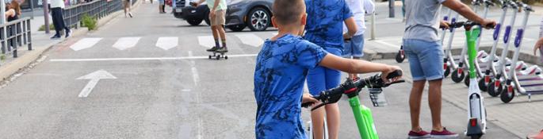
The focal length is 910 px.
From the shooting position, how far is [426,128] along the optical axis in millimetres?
8568

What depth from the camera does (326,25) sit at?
704cm

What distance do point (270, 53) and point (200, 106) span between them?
640cm

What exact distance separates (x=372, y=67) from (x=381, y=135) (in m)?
4.33

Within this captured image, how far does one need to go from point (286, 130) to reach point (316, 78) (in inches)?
95.7

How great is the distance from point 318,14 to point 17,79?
807cm

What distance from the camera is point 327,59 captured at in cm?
409

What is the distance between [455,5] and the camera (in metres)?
7.25

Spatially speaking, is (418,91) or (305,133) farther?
(418,91)

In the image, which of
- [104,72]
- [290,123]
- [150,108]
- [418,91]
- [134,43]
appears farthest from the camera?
[134,43]

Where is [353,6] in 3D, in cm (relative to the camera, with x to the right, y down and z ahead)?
(98, -75, 1096)

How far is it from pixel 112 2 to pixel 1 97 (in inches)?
1319

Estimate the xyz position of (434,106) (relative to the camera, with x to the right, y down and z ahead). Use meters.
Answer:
(1.34, 0.30, 7.60)

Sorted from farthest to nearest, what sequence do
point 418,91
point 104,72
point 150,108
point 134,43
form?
point 134,43 > point 104,72 > point 150,108 > point 418,91

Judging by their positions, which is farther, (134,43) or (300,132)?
(134,43)

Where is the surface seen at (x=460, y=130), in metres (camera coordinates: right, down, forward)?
(1.74, 0.56, 8.46)

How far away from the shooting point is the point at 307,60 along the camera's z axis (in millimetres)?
4073

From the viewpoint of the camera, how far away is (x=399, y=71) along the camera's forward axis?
3964 millimetres

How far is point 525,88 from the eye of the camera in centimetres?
1043

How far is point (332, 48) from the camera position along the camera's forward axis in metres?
7.09

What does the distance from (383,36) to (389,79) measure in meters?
16.3

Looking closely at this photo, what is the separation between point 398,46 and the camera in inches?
675

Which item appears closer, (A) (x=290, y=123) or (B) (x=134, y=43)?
(A) (x=290, y=123)
